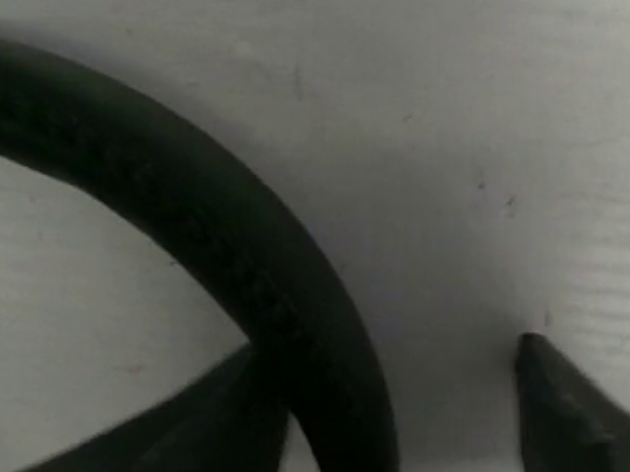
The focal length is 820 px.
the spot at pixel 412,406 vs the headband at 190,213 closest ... headband at 190,213
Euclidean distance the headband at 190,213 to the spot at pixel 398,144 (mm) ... 37
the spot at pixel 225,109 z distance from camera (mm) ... 141
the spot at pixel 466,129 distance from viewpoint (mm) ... 136
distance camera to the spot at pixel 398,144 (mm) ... 138
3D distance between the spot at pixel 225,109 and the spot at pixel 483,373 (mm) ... 66
